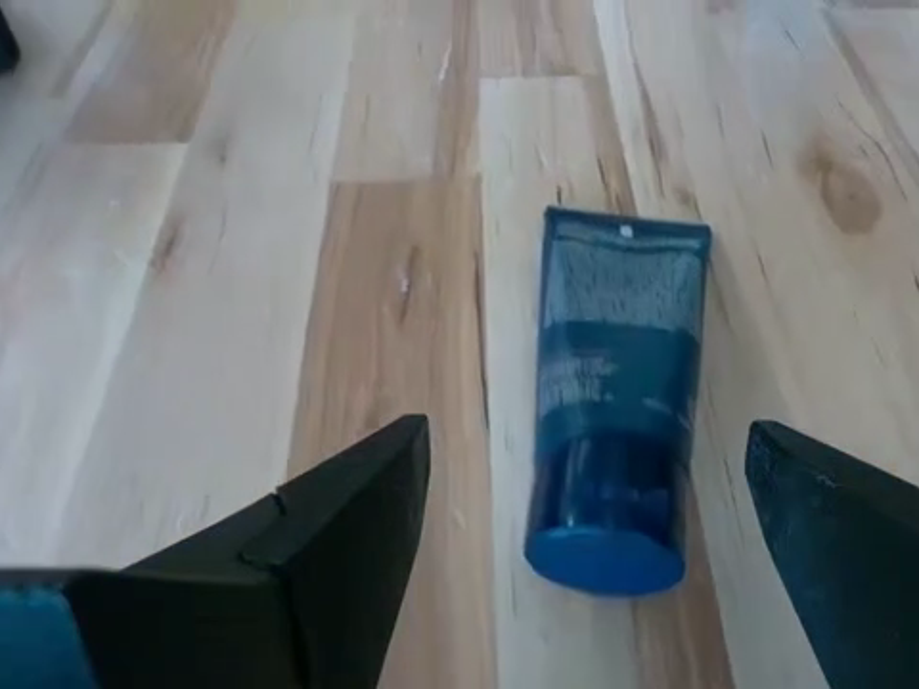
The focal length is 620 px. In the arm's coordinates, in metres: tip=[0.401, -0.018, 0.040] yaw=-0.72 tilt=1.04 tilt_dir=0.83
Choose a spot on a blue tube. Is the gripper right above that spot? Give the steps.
Blue tube: pixel (613, 422)
Spot straight below the gripper: (593, 458)
Gap right in the picture ≈ 0.004 m
Gap up in the picture ≈ 0.008 m
Picture right, in the arm's axes = (cos(yaw), sin(yaw)) = (cos(-0.72), sin(-0.72)) = (0.752, -0.659)
Picture up, in the arm's axes = (-sin(yaw), cos(yaw)) = (0.659, 0.752)
Move = gap right × picture right + gap up × picture up = 0.004 × (0.752, -0.659) + 0.008 × (0.659, 0.752) = (0.008, 0.003) m
Goal = tip + move = (0.401, -0.018) + (0.008, 0.003) = (0.409, -0.015) m
Distance to move = √(0.008² + 0.003²) = 0.009 m
Lined up (within 0.02 m)? 0.009 < 0.02, so yes
